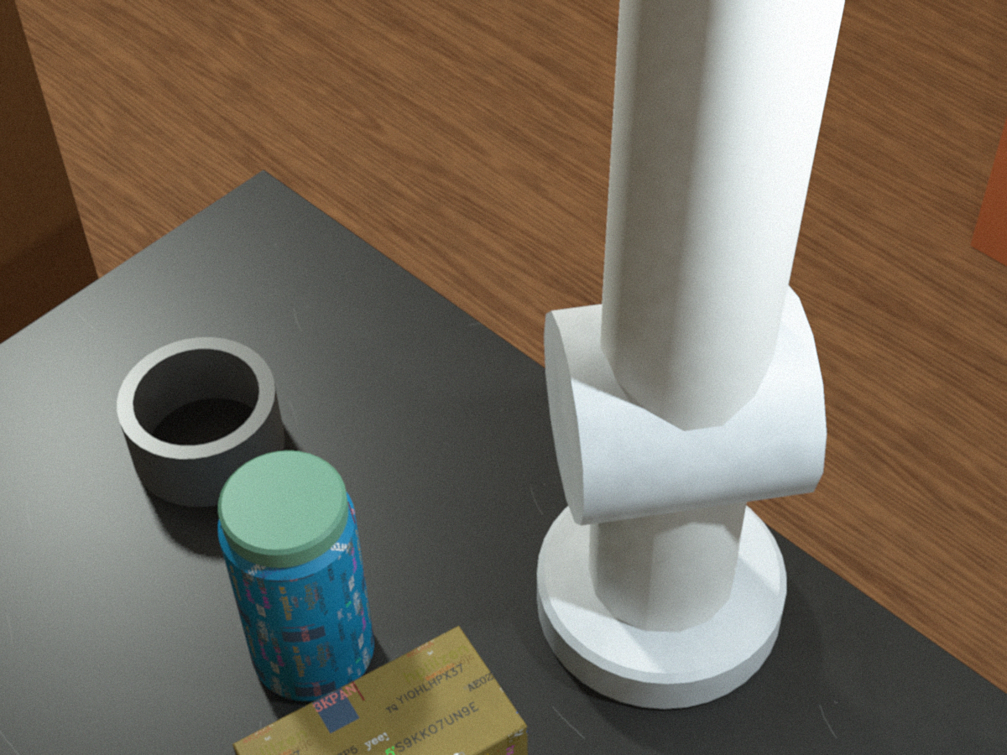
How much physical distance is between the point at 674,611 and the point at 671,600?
11 millimetres

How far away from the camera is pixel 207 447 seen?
0.96 metres

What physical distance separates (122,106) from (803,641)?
2.01 meters

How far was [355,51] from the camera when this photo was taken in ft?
9.02

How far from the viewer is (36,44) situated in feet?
9.11

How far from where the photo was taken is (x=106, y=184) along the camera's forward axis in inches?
100.43

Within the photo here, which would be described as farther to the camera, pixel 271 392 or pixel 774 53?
pixel 271 392

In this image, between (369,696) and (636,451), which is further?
(369,696)

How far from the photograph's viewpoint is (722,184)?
0.62 meters

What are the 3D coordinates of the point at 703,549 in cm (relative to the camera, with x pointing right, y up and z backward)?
(10.2, -8.7, -83.2)

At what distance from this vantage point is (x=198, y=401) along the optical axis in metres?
1.04

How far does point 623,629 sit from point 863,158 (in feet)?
5.92

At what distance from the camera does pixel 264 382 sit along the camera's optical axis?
38.98 inches

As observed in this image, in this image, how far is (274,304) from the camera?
1.10m

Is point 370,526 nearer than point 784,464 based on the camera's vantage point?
No

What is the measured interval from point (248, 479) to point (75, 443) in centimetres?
24.7

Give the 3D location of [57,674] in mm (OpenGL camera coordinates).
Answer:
(-250, -166, -918)
